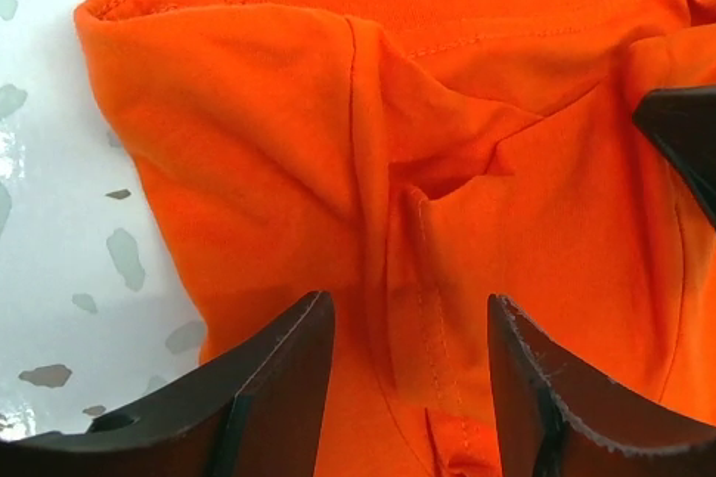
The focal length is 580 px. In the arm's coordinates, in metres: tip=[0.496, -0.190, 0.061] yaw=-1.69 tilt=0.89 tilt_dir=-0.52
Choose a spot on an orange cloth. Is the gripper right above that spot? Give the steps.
Orange cloth: pixel (412, 148)
Where the gripper would land: (381, 290)
Error right in the image: about 0.012 m
Error up in the image: about 0.042 m
Image right, in the arm's axes = (cos(yaw), sin(yaw)) = (cos(-1.69), sin(-1.69)) = (-0.119, -0.993)
Image up, in the arm's axes = (-sin(yaw), cos(yaw)) = (0.993, -0.119)
Move = error right * image right + error up * image up = 0.012 * (-0.119, -0.993) + 0.042 * (0.993, -0.119) = (0.040, -0.017) m
New position = tip + move = (0.496, -0.190) + (0.040, -0.017) = (0.536, -0.207) m
Length of the move = sqrt(0.040^2 + (-0.017)^2) = 0.043 m
Lined up (within 0.02 m)? 0.043 >= 0.02, so no
